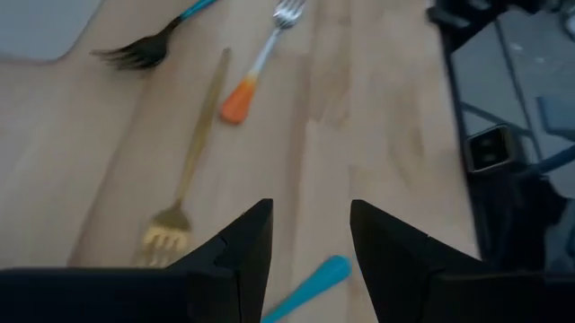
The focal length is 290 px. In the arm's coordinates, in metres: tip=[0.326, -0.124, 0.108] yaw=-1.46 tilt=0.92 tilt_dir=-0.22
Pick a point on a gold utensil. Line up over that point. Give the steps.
Gold utensil: at (166, 236)
Where the gripper would land: (241, 265)
Offset right in the image ≈ -0.053 m
Offset up in the image ≈ 0.015 m
Image right, in the arm's axes = (cos(yaw), sin(yaw)) = (cos(-1.46), sin(-1.46)) = (0.111, -0.994)
Image up, in the arm's axes = (-sin(yaw), cos(yaw)) = (0.994, 0.111)
Move = offset right × image right + offset up × image up = -0.053 × (0.111, -0.994) + 0.015 × (0.994, 0.111) = (0.009, 0.054) m
New position = tip + move = (0.326, -0.124) + (0.009, 0.054) = (0.335, -0.070) m
Length of the move = √(0.009² + 0.054²) = 0.055 m
Lined up before moving (within 0.02 m)? 0.055 ≥ 0.02, so no
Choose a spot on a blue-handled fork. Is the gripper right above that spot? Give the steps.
Blue-handled fork: at (138, 56)
Where the gripper would land: (241, 265)
Offset right in the image ≈ -0.100 m
Offset up in the image ≈ 0.151 m
Image right, in the arm's axes = (cos(yaw), sin(yaw)) = (cos(-1.46), sin(-1.46)) = (0.111, -0.994)
Image up, in the arm's axes = (-sin(yaw), cos(yaw)) = (0.994, 0.111)
Move = offset right × image right + offset up × image up = -0.100 × (0.111, -0.994) + 0.151 × (0.994, 0.111) = (0.139, 0.116) m
New position = tip + move = (0.326, -0.124) + (0.139, 0.116) = (0.465, -0.008) m
Length of the move = √(0.139² + 0.116²) = 0.181 m
Lined up (within 0.02 m)? 0.181 ≥ 0.02, so no
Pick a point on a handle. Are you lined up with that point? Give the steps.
Handle: at (332, 273)
Where the gripper would land: (241, 265)
Offset right in the image ≈ 0.069 m
Offset up in the image ≈ -0.002 m
Image right, in the arm's axes = (cos(yaw), sin(yaw)) = (cos(-1.46), sin(-1.46)) = (0.111, -0.994)
Image up, in the arm's axes = (-sin(yaw), cos(yaw)) = (0.994, 0.111)
Move = offset right × image right + offset up × image up = 0.069 × (0.111, -0.994) + (-0.002) × (0.994, 0.111) = (0.006, -0.069) m
New position = tip + move = (0.326, -0.124) + (0.006, -0.069) = (0.332, -0.193) m
Length of the move = √(0.006² + (-0.069)²) = 0.069 m
Lined up (within 0.02 m)? 0.069 ≥ 0.02, so no
